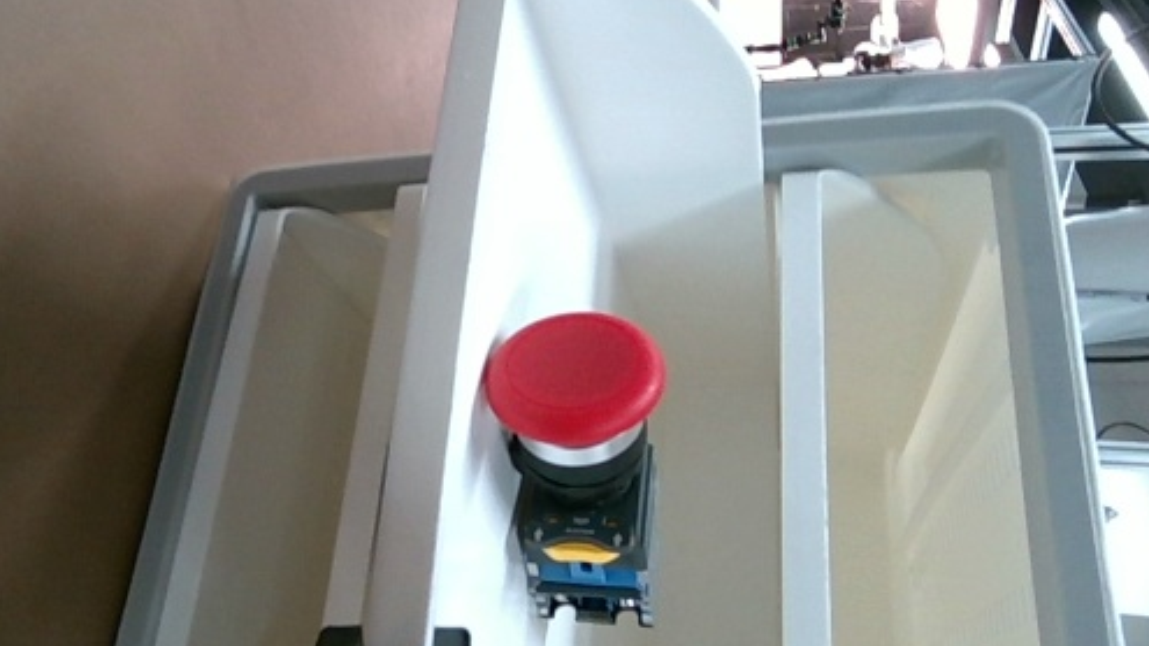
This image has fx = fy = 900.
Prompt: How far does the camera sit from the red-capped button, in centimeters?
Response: It's roughly 18.4 cm from the lens.

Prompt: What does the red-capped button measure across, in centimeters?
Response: Looks like 3.6 cm.

